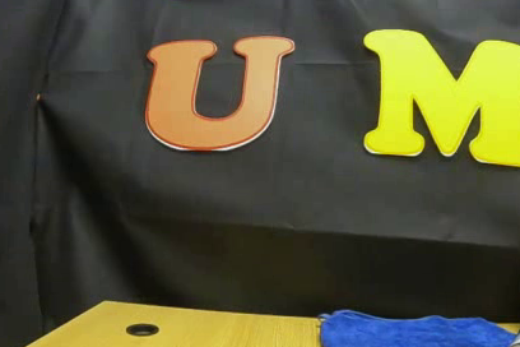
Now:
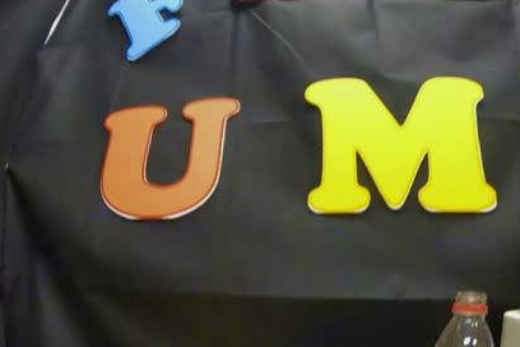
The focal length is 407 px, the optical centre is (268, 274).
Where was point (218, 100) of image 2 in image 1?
[272, 38]
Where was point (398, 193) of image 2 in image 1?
[451, 142]
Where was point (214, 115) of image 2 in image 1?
[268, 52]
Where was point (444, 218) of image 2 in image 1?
[491, 170]
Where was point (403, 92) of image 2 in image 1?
[459, 49]
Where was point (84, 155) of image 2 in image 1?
[126, 85]
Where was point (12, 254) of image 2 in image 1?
[44, 188]
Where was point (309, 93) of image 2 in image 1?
[367, 40]
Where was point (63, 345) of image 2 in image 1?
[99, 278]
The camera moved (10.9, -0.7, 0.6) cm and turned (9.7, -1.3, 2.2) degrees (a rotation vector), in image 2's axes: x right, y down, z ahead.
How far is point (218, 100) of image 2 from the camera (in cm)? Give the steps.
In image 1: (272, 38)
Lens distortion: too large to triangulate
Depth ~ 77.2 cm
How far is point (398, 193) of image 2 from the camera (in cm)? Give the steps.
In image 1: (451, 142)
Lens distortion: too large to triangulate
Depth ~ 66.4 cm
